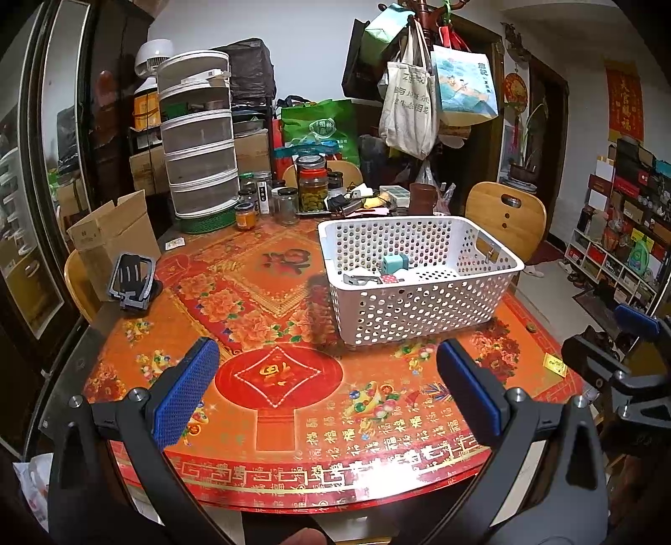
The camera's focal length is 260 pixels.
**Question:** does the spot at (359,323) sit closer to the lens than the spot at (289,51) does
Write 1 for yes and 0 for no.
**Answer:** 1

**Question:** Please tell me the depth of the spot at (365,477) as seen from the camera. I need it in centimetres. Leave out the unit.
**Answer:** 21.1

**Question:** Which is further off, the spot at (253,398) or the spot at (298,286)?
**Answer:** spot at (298,286)

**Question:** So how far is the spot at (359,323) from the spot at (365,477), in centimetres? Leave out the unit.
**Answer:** 20.3

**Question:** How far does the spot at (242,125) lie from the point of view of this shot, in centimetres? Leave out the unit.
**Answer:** 103.7

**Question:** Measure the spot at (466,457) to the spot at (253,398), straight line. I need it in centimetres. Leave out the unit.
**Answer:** 29.0

